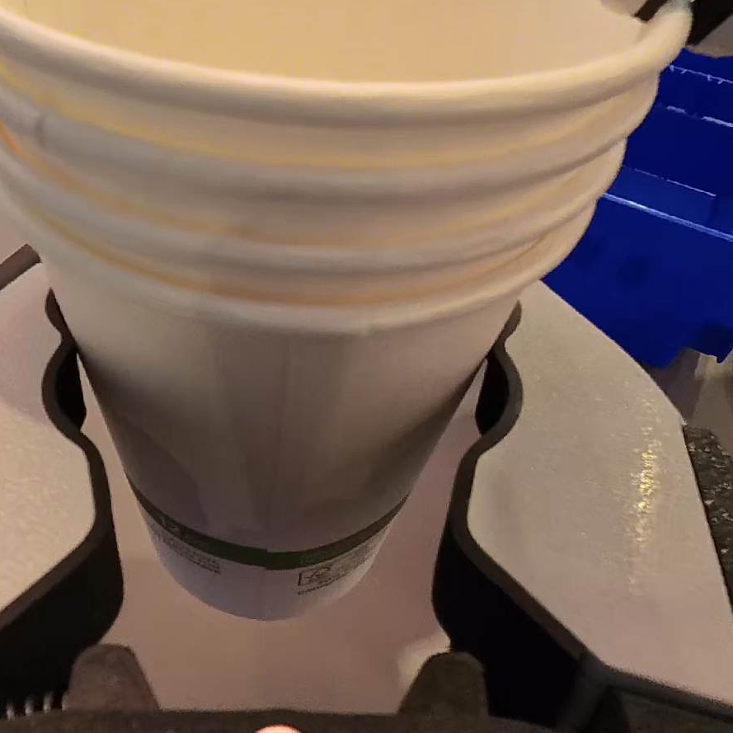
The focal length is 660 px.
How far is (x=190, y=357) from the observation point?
0.078m

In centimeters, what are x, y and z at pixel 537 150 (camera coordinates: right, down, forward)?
(1.5, -2.1, 6.3)

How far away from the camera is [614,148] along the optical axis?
78 mm

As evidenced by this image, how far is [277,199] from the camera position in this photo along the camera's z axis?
2.31 inches

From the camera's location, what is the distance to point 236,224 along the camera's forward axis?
6.1 cm

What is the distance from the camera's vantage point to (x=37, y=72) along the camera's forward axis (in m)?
0.053

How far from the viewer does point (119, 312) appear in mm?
75

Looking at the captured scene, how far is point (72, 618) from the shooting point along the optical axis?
0.229 feet

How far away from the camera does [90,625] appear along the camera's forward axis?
0.073 meters

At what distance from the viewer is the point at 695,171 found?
19.42 inches

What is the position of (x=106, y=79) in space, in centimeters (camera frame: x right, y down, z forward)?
(-2.2, -2.4, 5.0)
